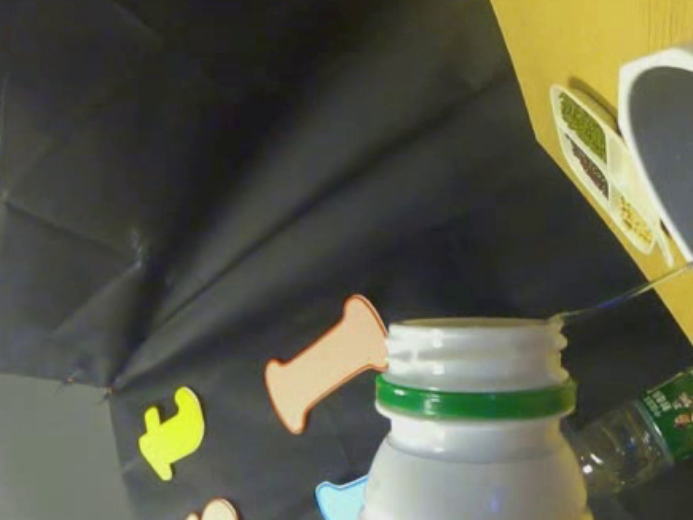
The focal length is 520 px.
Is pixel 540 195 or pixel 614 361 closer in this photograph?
pixel 614 361

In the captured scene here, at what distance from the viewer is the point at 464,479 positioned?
0.278 ft

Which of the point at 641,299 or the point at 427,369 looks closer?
the point at 427,369

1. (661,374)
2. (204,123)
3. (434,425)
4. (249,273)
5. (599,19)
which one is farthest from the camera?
(249,273)

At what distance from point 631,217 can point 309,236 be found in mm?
592

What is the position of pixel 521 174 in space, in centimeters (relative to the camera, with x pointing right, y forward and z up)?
(29.0, 86.0, 17.8)

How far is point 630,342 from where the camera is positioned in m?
0.65

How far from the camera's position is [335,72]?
2.568ft

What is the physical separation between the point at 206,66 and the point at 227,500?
2.937ft

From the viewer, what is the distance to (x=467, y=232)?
2.858 feet

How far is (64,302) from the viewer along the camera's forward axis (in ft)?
3.20

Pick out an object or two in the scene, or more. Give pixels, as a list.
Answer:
- clear bottle [685, 418]

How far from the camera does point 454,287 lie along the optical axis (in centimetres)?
84.1

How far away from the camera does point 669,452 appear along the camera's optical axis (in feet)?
0.85

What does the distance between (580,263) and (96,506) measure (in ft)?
4.26

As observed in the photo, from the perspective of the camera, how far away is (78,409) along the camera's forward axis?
1.20 meters

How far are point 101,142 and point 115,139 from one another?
0.03 m

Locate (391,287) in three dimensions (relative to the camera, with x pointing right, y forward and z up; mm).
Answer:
(77, 909, -55)
